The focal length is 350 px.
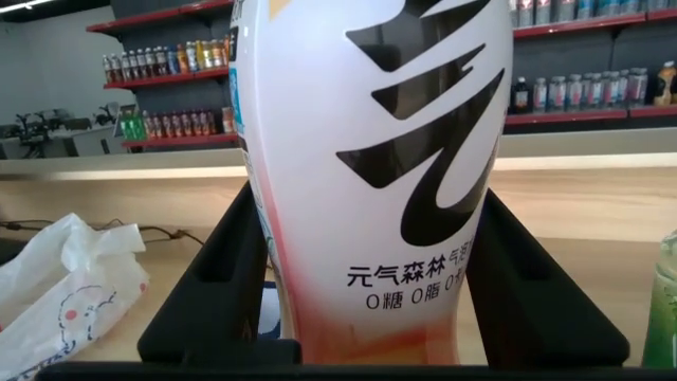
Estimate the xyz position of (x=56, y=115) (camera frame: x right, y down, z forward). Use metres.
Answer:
(-3.220, -0.886, 3.929)

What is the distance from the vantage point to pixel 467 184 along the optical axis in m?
0.08

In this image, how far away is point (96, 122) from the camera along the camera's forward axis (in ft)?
12.97

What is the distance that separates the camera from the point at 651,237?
526 millimetres

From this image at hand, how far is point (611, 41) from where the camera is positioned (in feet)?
5.55

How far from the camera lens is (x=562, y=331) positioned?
0.221 feet

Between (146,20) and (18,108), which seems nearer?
(146,20)

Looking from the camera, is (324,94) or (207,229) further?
(207,229)

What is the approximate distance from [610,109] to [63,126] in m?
4.98

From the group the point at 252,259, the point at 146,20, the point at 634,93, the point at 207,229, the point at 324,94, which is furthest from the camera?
the point at 146,20

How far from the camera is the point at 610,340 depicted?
65 mm

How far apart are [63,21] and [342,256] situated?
474.4 cm

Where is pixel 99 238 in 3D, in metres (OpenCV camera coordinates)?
(-0.384, 0.074, 0.556)

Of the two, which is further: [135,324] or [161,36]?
[161,36]

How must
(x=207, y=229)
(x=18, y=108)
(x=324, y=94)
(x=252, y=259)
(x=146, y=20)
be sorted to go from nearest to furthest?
1. (x=324, y=94)
2. (x=252, y=259)
3. (x=207, y=229)
4. (x=146, y=20)
5. (x=18, y=108)

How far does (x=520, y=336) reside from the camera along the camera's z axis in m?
0.07

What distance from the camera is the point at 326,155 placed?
68 mm

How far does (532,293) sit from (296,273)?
5.4 cm

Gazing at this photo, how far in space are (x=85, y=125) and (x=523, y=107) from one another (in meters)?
4.46

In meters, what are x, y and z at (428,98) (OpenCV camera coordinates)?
(0.017, -0.018, 0.065)

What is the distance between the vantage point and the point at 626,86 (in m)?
1.61

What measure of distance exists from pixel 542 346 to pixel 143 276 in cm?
61.4

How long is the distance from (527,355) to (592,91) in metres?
2.04
